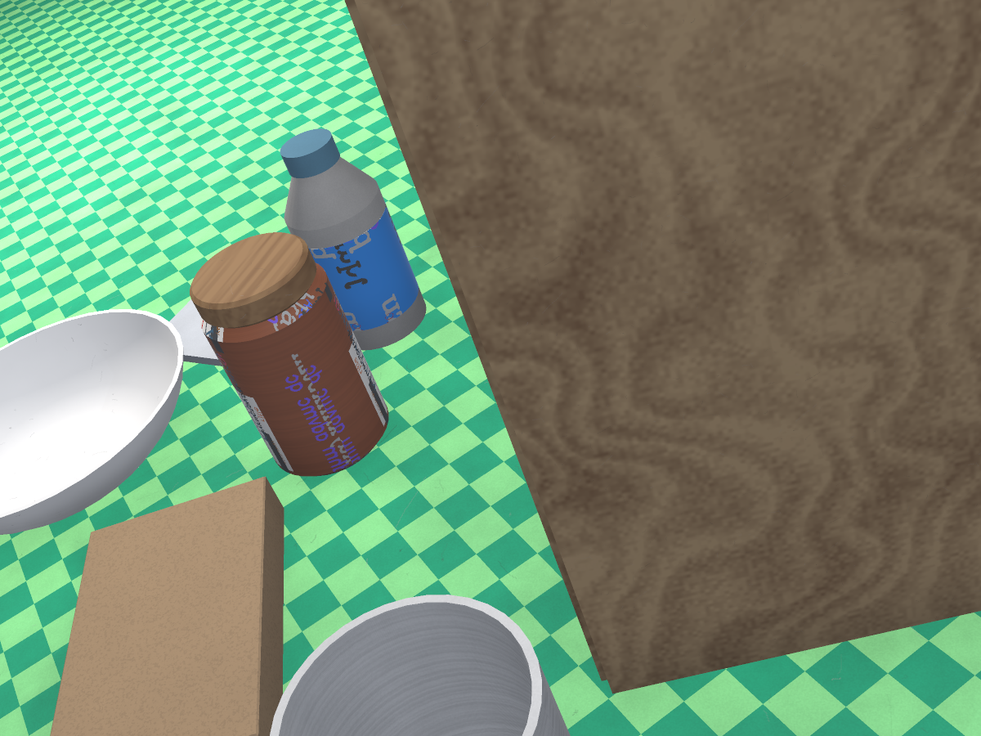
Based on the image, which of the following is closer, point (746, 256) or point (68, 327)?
point (746, 256)

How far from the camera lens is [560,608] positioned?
49.0cm

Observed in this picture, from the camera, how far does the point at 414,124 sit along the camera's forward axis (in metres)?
0.298

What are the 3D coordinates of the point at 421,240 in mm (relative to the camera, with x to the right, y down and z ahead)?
(-46, -84, 760)

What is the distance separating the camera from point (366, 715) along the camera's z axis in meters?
0.382

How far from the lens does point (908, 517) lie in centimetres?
39.9

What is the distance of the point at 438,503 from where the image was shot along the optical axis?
56.2 centimetres

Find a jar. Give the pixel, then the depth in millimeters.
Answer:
[290,353], 548 millimeters

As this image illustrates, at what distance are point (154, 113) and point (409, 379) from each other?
0.571m

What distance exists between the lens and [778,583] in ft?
1.365

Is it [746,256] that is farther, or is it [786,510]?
[786,510]

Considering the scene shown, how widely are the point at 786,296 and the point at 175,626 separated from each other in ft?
1.041

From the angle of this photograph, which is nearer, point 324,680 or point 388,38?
point 388,38

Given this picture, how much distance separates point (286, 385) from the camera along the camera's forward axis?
0.557 m

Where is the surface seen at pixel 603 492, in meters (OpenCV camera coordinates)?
(0.038, 0.042, 0.383)

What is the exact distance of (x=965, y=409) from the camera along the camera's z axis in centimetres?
37.0

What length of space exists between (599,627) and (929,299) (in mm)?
170

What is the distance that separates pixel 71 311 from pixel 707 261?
0.615m
